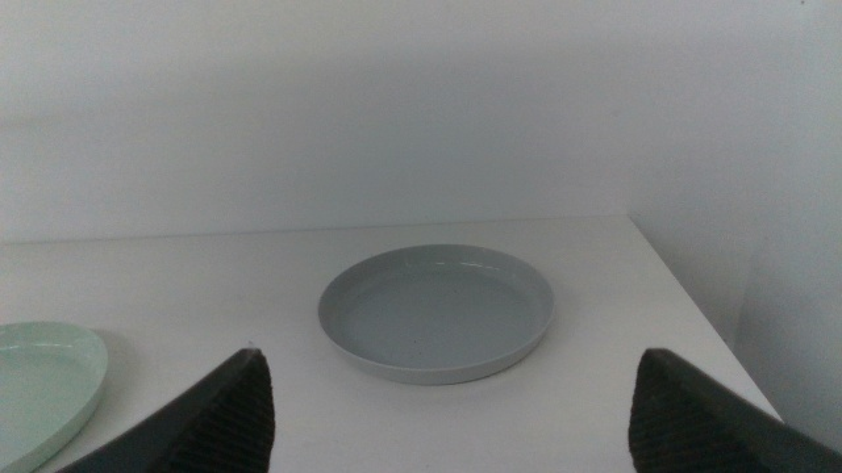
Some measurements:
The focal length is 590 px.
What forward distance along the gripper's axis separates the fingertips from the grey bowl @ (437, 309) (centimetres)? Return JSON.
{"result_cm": 34.0}
